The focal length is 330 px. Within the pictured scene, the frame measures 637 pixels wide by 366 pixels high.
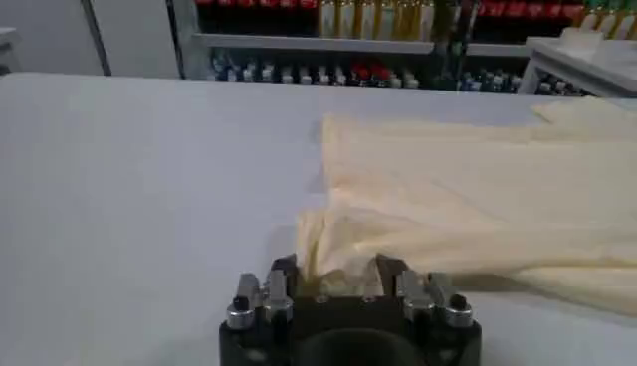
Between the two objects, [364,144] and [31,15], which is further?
[31,15]

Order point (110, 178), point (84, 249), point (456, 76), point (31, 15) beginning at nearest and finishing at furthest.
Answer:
point (84, 249) → point (110, 178) → point (456, 76) → point (31, 15)

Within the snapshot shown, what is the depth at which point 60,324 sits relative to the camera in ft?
0.62

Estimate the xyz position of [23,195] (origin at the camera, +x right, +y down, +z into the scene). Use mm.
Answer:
(-255, 7, 281)

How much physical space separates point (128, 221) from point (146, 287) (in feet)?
0.25

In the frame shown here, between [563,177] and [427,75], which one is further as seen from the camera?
[427,75]

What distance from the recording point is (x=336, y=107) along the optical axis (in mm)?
479

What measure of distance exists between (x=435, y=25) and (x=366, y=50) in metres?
0.27

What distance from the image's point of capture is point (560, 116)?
498mm

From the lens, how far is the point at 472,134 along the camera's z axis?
0.43m

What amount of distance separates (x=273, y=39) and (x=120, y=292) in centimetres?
114.4

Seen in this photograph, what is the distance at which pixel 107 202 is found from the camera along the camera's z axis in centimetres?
27.9

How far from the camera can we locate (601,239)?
0.27 m

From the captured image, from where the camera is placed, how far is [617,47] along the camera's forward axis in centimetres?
99.8

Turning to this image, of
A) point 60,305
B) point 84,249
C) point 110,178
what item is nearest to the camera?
point 60,305

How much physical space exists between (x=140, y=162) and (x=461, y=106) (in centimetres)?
44.6

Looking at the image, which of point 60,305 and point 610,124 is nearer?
point 60,305

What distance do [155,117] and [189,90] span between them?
11.0cm

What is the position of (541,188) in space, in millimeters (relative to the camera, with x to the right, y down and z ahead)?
(227, 1, 333)

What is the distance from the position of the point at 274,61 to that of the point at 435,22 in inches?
26.17

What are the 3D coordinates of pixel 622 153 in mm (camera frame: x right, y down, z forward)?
(374, -41, 402)

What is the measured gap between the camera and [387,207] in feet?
0.96

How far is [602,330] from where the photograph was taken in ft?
0.67
